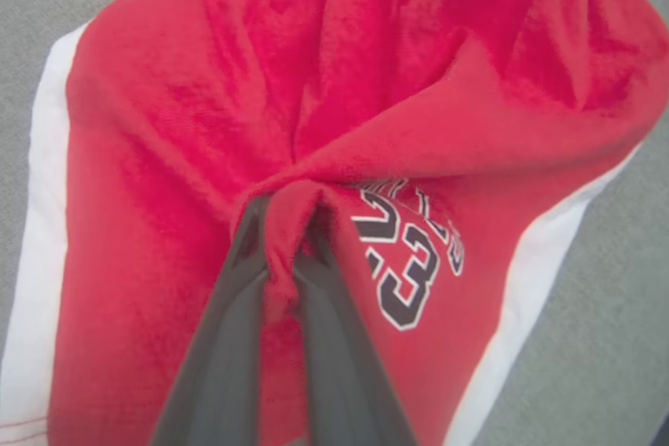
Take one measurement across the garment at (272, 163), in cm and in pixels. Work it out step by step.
Actual size ≈ 25.7 cm
Edge pixels: (31, 163), (623, 163)
Size in the image = 623 - 31 = 592 px
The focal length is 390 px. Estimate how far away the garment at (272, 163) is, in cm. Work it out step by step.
Distance from the camera = focal length · actual size / size in the image = 390 · 25.7 / 592 = 16.9 cm
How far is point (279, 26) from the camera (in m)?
0.178
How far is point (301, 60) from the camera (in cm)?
17.7
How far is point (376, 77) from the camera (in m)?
0.171
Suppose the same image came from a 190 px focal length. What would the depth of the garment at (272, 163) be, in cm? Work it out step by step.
Distance from the camera = focal length · actual size / size in the image = 190 · 25.7 / 592 = 8.2 cm
